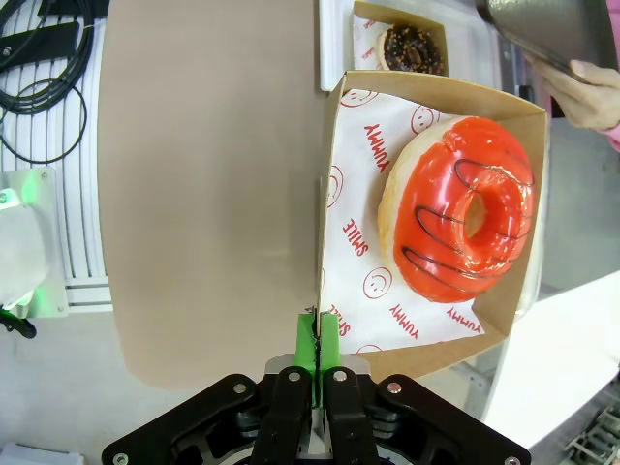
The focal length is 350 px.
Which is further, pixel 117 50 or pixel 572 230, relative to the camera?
pixel 572 230

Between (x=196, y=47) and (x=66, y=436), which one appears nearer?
(x=196, y=47)

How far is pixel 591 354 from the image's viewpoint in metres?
0.898

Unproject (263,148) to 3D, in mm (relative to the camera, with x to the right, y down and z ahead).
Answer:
(-55, -105, 390)

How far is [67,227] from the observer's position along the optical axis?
17.72 inches

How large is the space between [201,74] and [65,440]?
1741mm

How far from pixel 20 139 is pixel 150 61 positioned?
11.10 inches

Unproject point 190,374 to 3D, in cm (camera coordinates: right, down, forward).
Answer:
(-15.7, 17.4, 41.5)

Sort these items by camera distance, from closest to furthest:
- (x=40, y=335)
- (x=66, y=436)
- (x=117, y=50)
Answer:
(x=117, y=50) → (x=40, y=335) → (x=66, y=436)

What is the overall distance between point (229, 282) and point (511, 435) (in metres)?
0.946

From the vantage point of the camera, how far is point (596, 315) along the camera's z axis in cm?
84.1

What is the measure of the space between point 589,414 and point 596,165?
4064mm

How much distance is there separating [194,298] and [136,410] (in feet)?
4.158

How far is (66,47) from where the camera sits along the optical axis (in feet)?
1.242

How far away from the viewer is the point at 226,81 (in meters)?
0.360

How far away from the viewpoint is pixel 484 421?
71.1cm

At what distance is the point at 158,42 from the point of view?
1.058ft

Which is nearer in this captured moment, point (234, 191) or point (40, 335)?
point (234, 191)

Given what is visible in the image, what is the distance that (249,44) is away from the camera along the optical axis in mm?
358

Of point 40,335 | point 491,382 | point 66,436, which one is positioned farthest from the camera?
point 66,436

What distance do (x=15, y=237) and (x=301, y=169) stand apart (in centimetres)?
39.0

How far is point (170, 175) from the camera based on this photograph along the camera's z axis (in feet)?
1.184

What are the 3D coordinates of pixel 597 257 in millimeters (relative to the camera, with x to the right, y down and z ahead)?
(2443, 142, 2282)
